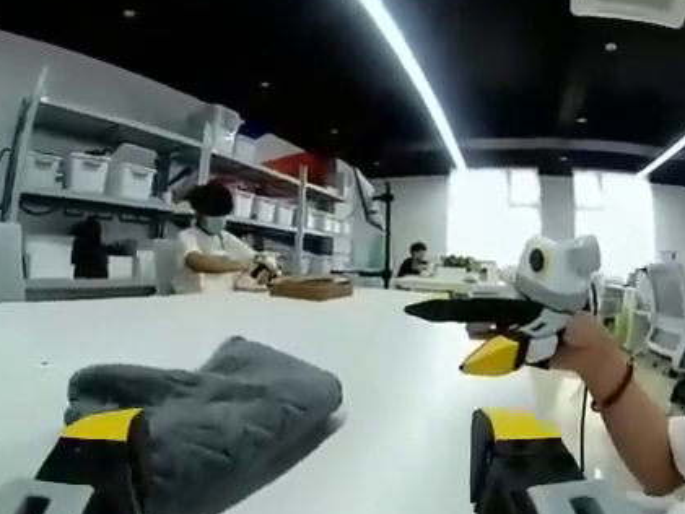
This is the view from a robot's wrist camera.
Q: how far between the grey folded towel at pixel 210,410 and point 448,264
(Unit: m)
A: Somewhere around 3.71 meters.
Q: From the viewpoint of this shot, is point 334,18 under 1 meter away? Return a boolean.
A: False
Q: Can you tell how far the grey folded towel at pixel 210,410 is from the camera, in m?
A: Maybe 0.20 meters.
